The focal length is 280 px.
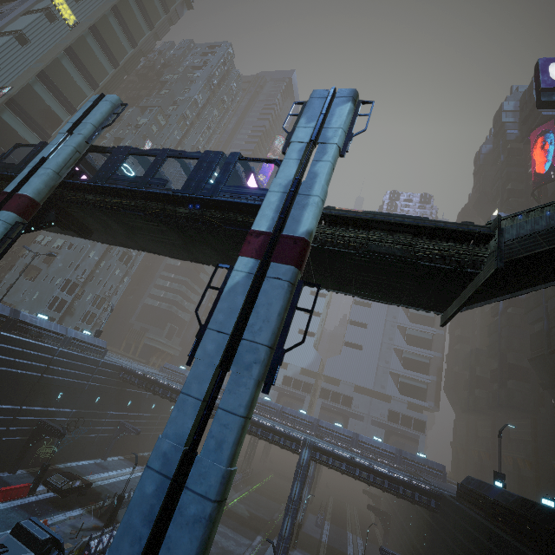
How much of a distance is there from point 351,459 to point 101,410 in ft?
105

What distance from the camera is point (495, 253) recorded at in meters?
8.34

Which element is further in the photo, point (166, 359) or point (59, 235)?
point (166, 359)

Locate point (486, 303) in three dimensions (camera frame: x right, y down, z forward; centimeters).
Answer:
(937, 115, 1242)

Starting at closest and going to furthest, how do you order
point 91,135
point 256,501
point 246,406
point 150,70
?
point 246,406
point 91,135
point 256,501
point 150,70

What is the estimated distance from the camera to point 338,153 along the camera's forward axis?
10.9 m

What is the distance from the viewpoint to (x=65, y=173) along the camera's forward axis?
585 inches

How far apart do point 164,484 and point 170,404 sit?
50.4 m

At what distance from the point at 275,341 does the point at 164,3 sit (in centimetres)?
7232

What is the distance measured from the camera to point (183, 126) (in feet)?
194

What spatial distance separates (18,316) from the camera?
86.1ft

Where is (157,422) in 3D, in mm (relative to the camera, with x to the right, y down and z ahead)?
(-20626, 24945, 47656)

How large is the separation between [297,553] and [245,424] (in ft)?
123

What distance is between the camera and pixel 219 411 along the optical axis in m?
7.05

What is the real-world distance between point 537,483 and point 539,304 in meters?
22.8

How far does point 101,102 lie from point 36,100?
3312cm

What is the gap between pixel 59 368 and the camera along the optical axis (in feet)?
98.8

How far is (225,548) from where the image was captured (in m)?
29.9

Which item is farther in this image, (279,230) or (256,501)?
(256,501)

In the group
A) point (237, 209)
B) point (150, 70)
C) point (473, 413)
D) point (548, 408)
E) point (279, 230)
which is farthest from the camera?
point (150, 70)

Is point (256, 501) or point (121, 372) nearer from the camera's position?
point (121, 372)

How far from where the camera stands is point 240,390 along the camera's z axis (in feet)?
23.6

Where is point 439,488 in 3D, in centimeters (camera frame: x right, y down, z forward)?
(1540, 2011, 2642)
